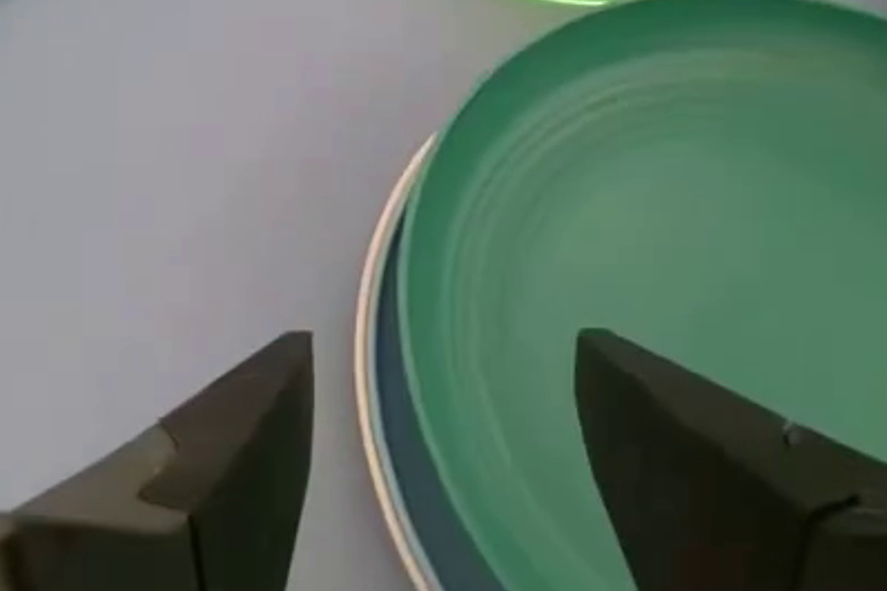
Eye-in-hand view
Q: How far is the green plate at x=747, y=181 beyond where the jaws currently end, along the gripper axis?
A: 15.5 cm
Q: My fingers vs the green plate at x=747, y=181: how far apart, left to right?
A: 12.4 cm right
